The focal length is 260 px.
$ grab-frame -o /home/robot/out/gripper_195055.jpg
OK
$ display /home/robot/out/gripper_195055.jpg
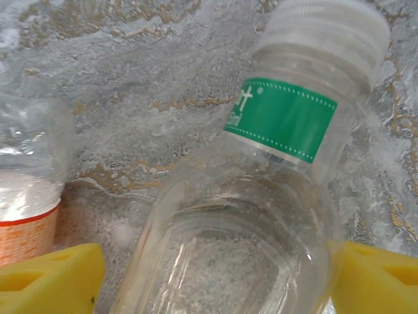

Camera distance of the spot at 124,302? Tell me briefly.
The depth of the spot at 124,302 is 0.134 m.
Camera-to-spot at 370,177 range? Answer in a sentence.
Seen from the camera, the spot at 370,177 lies at a depth of 0.110 m.
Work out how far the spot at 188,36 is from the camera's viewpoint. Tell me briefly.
The spot at 188,36 is at a depth of 0.128 m.
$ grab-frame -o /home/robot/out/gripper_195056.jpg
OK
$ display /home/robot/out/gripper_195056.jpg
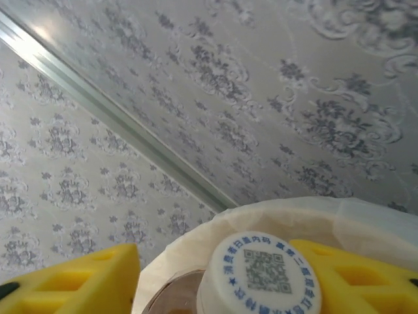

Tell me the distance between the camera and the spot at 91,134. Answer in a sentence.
The spot at 91,134 appears at a camera distance of 0.433 m.
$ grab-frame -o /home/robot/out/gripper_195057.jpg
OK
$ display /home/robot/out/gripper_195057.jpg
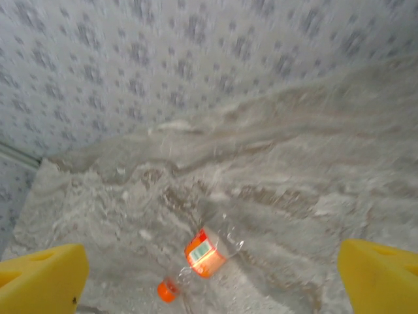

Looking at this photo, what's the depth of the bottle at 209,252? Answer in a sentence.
The distance between the lens and the bottle at 209,252 is 0.338 m.
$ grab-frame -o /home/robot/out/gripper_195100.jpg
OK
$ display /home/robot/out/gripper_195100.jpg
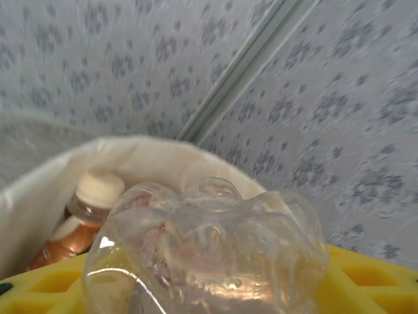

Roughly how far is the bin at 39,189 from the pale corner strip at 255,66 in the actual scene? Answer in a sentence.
Taking depth into account, the bin at 39,189 and the pale corner strip at 255,66 are 0.403 m apart.
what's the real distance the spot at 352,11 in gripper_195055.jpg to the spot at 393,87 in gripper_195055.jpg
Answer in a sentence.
Going straight from the spot at 352,11 in gripper_195055.jpg to the spot at 393,87 in gripper_195055.jpg covers 0.038 m.
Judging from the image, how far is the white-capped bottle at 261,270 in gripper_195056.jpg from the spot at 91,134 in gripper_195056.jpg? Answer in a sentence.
The white-capped bottle at 261,270 in gripper_195056.jpg and the spot at 91,134 in gripper_195056.jpg are 0.433 m apart.
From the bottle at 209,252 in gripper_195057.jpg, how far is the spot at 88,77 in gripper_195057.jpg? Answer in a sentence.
The bottle at 209,252 in gripper_195057.jpg and the spot at 88,77 in gripper_195057.jpg sit about 0.413 m from each other.
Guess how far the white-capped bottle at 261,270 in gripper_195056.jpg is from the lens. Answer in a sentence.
The range from the camera to the white-capped bottle at 261,270 in gripper_195056.jpg is 0.063 m.
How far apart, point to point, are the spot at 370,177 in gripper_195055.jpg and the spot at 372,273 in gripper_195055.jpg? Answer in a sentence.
The straight-line distance between the spot at 370,177 in gripper_195055.jpg and the spot at 372,273 in gripper_195055.jpg is 0.056 m.
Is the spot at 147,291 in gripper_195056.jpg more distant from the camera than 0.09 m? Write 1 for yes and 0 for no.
1
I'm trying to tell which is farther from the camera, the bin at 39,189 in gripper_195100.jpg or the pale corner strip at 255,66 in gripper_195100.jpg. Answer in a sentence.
Between the bin at 39,189 in gripper_195100.jpg and the pale corner strip at 255,66 in gripper_195100.jpg, the greater distance from the camera belongs to the pale corner strip.
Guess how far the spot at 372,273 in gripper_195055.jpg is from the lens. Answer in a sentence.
In camera coordinates, the spot at 372,273 in gripper_195055.jpg has a depth of 0.067 m.
